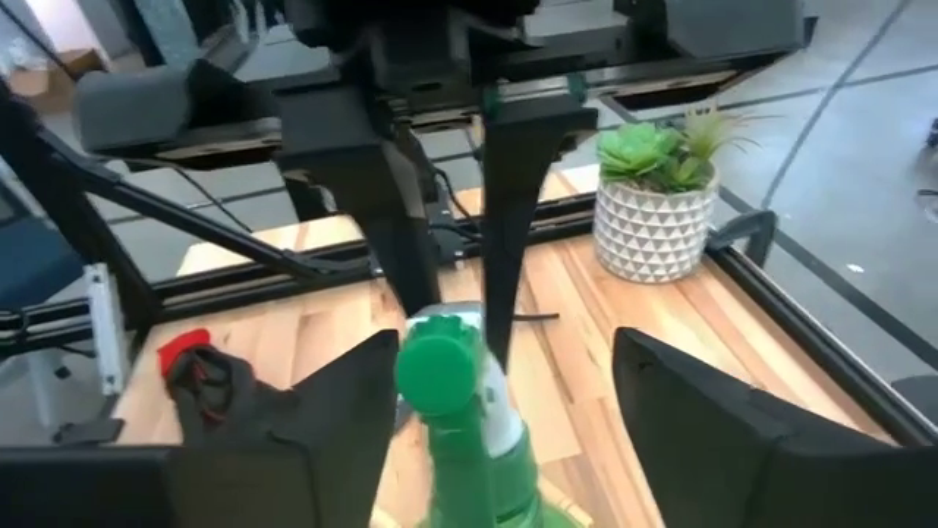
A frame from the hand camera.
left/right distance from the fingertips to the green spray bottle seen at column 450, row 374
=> left by 13 millimeters
